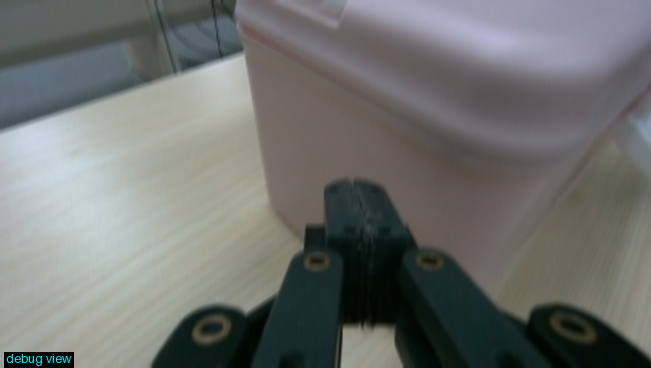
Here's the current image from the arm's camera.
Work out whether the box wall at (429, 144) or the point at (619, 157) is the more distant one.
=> point at (619, 157)
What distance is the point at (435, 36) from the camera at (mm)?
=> 94
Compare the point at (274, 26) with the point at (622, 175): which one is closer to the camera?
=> point at (274, 26)
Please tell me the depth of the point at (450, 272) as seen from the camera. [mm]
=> 67
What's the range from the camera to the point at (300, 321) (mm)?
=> 54
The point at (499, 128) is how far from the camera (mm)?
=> 84
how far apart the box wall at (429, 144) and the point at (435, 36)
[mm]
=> 31
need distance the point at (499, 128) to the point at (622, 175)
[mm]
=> 289
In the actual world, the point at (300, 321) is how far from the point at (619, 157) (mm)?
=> 380
